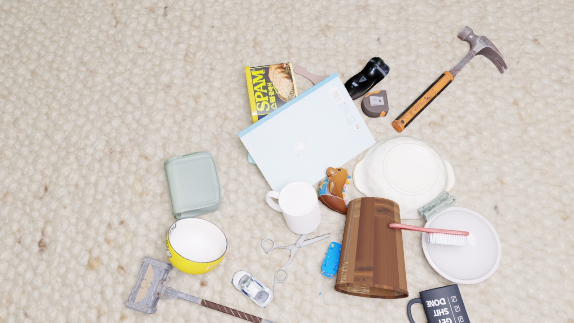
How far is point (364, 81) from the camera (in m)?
0.90
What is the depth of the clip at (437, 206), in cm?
81.8
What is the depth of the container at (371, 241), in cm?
78.2
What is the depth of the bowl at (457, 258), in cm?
81.3
